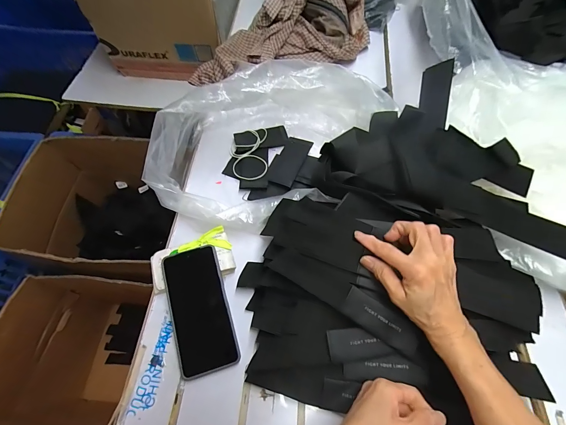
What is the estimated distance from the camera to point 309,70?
0.469 m

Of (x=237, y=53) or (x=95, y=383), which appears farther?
(x=95, y=383)

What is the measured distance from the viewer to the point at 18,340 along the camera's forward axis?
2.392 feet

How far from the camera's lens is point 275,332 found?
369 millimetres

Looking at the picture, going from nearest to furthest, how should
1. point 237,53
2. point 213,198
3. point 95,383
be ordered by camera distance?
1. point 213,198
2. point 237,53
3. point 95,383

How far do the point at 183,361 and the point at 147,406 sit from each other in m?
0.066

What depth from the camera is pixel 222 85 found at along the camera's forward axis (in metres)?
0.412

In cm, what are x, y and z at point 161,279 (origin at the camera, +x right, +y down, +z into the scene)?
(-17.6, 9.7, 40.4)

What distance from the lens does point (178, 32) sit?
648 mm

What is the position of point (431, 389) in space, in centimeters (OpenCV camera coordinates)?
(18.1, 21.5, 33.9)

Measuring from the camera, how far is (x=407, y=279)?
0.310 m

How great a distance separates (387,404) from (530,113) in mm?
430

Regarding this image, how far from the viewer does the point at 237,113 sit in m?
0.564

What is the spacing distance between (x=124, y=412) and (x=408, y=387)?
13.56 inches

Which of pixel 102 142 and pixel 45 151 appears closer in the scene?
pixel 45 151

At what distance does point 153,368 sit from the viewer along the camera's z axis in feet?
1.222

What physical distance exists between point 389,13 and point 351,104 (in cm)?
40.6

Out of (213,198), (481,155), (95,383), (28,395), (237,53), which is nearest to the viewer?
(481,155)

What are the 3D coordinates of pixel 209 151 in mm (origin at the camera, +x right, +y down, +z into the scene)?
(-142, -117, 538)

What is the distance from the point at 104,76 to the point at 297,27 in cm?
58.5

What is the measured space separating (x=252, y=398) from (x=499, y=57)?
594 mm

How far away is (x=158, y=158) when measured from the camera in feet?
1.395

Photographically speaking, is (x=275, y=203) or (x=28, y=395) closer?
(x=275, y=203)
